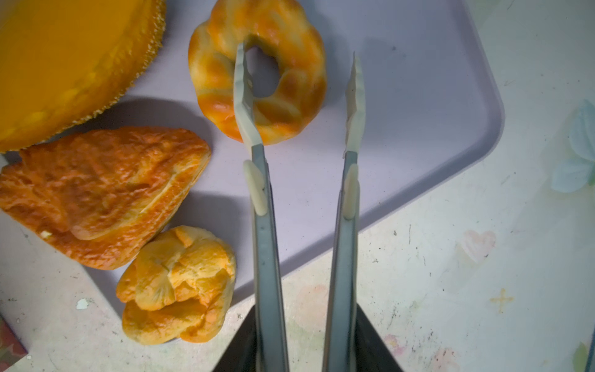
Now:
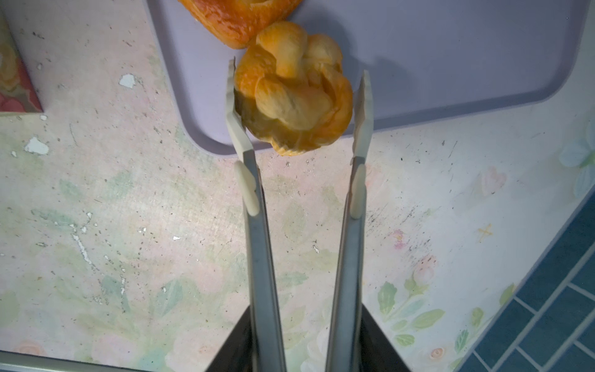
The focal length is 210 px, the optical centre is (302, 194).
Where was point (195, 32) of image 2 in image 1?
hidden
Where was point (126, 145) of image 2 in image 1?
[94, 355]
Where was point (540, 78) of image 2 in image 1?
[474, 130]
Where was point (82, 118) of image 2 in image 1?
[56, 347]
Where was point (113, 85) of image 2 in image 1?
[72, 311]
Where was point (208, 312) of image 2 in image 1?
out of view
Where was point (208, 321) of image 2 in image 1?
out of view
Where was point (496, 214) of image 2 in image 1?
[505, 275]
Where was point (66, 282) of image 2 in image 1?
out of view
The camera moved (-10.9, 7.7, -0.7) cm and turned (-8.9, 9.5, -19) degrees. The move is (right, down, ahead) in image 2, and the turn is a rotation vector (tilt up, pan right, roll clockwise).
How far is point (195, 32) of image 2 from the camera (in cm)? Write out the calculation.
Match in image 1: hidden, so can't triangulate
Estimated depth ≈ 16.6 cm
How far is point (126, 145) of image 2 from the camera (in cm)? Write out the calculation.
Match in image 1: (94, 355)
Lens distortion: small, but non-square pixels can throw off triangulation
Estimated depth ≈ 18.5 cm
